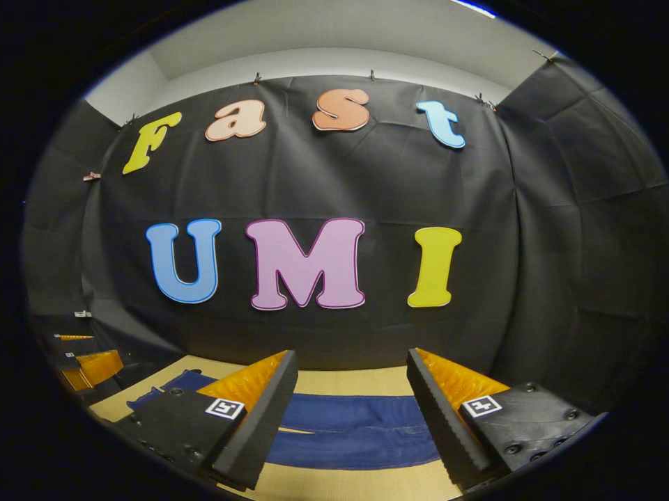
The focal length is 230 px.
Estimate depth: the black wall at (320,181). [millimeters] It's about 578 millimeters away.
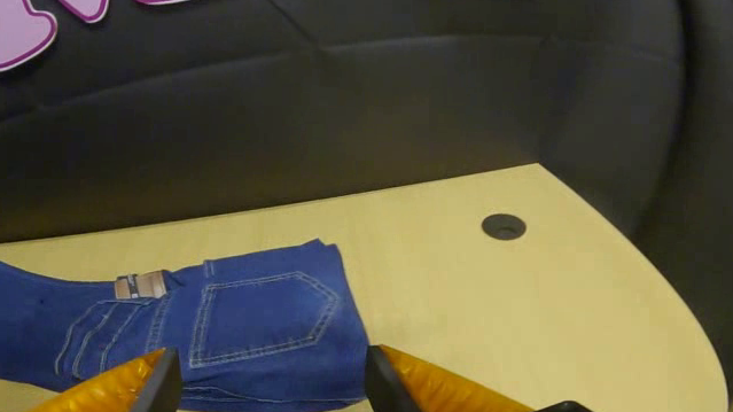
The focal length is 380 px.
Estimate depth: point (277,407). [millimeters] It's about 239 millimeters away.
